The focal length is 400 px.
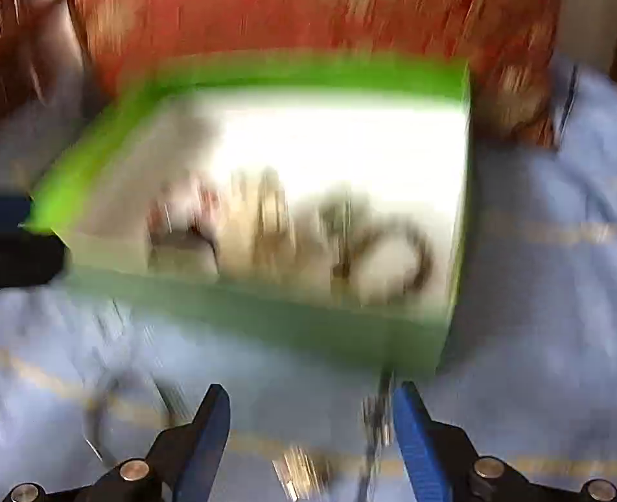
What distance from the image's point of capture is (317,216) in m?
0.274

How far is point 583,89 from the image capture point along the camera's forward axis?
29.1cm

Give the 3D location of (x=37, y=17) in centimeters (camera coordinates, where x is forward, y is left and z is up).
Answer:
(31.2, 30.2, 27.3)

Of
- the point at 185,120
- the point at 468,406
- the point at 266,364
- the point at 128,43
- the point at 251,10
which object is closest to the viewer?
the point at 468,406

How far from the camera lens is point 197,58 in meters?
0.313

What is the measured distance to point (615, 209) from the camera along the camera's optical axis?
208 mm

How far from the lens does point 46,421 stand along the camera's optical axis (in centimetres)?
20.2

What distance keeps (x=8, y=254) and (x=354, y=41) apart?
0.853ft

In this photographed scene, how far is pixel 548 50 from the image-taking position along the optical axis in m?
0.248

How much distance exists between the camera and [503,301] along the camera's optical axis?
8.39 inches

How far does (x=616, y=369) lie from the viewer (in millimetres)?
168

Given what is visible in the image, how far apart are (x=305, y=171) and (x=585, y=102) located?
27.8 centimetres

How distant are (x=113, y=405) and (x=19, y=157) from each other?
0.275 metres

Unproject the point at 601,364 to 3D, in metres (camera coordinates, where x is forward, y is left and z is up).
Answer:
(0.173, -0.165, -0.059)

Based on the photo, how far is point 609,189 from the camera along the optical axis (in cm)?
21.6

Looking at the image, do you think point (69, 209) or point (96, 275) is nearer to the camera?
point (96, 275)

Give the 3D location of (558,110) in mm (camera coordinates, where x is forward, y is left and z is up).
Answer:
(284, -216, 129)

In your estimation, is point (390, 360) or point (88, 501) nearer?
point (88, 501)

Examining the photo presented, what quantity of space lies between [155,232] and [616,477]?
12.29 inches

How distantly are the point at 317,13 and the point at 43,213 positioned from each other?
0.246 m

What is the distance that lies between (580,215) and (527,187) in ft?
0.154

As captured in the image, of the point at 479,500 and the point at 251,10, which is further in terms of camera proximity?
the point at 251,10

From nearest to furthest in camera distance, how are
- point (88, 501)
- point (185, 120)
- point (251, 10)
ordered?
point (88, 501) < point (251, 10) < point (185, 120)
